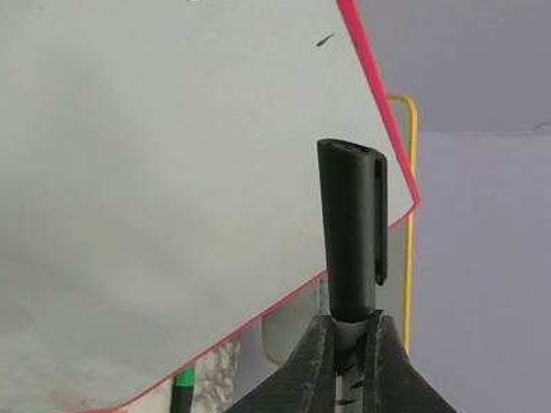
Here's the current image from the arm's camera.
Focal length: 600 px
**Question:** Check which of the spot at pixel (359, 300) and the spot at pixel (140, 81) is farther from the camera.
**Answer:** the spot at pixel (140, 81)

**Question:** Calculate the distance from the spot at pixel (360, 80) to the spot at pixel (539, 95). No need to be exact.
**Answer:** 63 centimeters

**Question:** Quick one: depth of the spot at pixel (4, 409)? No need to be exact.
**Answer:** 37 centimeters

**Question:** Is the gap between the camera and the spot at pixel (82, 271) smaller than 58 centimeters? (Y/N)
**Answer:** Y

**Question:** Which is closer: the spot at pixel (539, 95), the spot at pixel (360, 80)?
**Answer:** the spot at pixel (360, 80)

